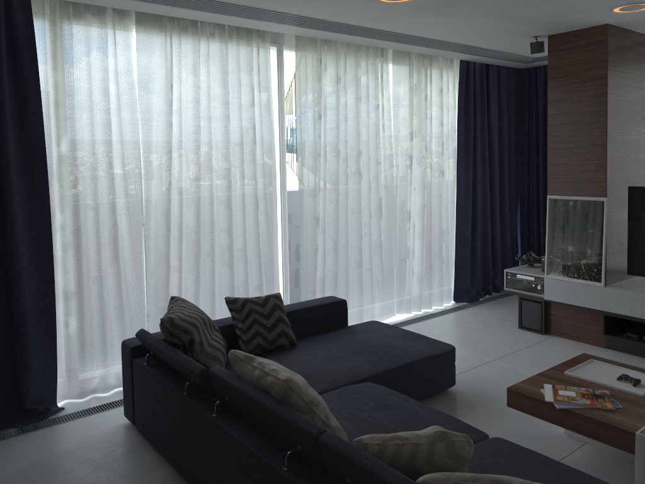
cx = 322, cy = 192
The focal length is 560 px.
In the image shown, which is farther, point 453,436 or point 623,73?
point 623,73

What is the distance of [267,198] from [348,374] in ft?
5.66

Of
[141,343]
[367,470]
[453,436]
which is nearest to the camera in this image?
[367,470]

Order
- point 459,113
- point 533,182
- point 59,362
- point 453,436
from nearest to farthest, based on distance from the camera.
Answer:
point 453,436
point 59,362
point 459,113
point 533,182

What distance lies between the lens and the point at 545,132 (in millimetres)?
6279

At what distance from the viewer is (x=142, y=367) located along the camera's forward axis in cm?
305

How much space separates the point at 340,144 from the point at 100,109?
1.99 meters

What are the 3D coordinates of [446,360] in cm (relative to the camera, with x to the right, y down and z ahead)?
(81, 109, 361)

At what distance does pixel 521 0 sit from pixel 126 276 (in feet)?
10.5

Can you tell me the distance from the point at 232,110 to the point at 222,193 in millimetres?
646

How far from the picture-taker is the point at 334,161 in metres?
4.82

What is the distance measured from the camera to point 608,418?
254 centimetres

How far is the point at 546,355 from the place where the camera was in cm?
432

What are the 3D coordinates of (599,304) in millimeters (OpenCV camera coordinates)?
(2190, 889, 4402)

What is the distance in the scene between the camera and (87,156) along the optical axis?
3.64m

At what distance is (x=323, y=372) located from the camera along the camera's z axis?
3186 millimetres

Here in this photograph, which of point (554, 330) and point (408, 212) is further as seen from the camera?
point (408, 212)

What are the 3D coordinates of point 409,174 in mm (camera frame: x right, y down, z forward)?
(833, -174, 5351)

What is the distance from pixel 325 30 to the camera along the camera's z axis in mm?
4317

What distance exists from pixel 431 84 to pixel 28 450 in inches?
175

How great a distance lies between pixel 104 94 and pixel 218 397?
84.7 inches

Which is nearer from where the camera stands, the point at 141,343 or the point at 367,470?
the point at 367,470

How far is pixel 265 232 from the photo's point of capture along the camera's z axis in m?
4.49
